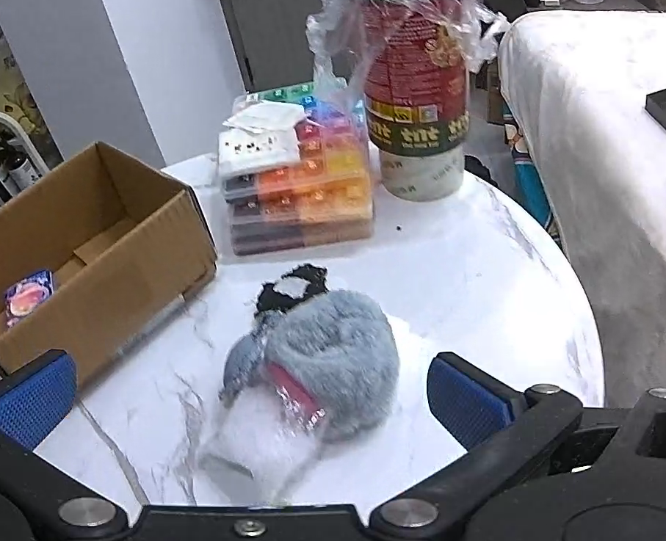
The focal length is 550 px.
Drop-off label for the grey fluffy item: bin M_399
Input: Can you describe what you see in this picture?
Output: A round white table holds an open brown box, a grey fluffy item with clear plastic, a stack of colourful cases and a tall red container, with your gripper in the foreground.
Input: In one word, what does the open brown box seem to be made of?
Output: Cardboard
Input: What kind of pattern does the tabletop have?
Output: Grey marble-like veins
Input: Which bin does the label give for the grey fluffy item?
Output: The label gives bin M_399 for the grey fluffy item.
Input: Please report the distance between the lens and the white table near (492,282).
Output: Its depth is about 442 mm.
